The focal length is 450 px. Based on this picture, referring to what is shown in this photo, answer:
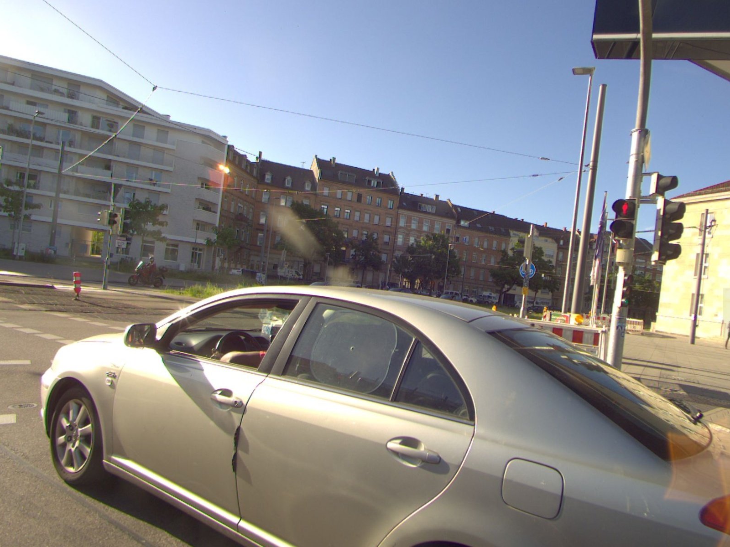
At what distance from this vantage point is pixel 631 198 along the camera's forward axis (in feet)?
19.6

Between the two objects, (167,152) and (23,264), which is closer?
(23,264)

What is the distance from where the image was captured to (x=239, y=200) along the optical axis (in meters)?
72.7

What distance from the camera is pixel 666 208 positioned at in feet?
18.7

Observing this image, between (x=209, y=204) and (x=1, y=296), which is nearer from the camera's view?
(x=1, y=296)

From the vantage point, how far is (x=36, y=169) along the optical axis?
5622 centimetres

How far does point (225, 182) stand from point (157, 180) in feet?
29.2

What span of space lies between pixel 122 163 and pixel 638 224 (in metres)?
64.6

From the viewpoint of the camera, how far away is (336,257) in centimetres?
6923

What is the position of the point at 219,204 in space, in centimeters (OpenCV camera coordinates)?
(-2062, -936, 6587)

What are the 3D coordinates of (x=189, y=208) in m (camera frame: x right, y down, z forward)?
(-23.38, -8.26, 61.94)

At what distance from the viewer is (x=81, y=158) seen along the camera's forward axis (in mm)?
59018

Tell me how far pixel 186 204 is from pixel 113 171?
9.03 meters

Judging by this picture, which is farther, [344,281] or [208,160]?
[344,281]

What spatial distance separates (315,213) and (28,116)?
115 feet

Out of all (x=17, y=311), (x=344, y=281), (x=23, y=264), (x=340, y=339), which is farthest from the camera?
(x=344, y=281)

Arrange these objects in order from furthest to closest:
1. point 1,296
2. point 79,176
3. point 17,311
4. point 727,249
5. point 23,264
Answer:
point 79,176 → point 727,249 → point 23,264 → point 1,296 → point 17,311

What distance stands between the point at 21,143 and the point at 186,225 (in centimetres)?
1944

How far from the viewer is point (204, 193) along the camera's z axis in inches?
2466

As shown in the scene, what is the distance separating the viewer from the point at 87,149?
195 feet

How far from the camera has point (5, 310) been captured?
11.6 metres

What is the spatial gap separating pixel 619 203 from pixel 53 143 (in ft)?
220

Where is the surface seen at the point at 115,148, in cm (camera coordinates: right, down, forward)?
(-3113, -1499, 5903)
